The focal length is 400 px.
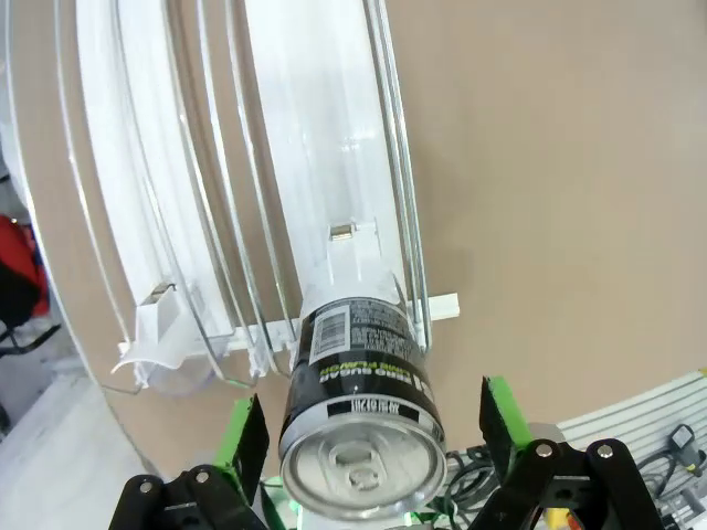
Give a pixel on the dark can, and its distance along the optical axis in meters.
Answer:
(358,387), 0.121 meters

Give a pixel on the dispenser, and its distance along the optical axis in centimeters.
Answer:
[333, 166], 21.8 centimeters

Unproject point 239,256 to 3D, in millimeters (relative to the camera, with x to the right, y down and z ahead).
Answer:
(-76, -18, 240)

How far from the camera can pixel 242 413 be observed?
0.125 meters

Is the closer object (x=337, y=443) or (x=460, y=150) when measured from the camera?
(x=337, y=443)

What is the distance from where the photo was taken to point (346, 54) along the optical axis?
194 millimetres

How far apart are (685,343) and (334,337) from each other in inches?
13.74

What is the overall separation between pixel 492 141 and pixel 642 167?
121 mm

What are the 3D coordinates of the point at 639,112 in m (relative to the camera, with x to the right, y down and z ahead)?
(0.192, -0.120, 0.211)

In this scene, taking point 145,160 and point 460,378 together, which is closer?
point 145,160

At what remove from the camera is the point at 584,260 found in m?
0.252

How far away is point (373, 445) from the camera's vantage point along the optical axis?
4.53 inches

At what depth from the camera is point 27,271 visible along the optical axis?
0.957m

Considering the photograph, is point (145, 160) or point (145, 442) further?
point (145, 442)

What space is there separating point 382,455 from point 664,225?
277 mm

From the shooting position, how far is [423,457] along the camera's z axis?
0.116 meters

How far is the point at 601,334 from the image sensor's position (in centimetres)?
27.6

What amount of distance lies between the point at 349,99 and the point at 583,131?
15.1cm

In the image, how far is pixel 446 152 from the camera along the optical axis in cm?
22.3
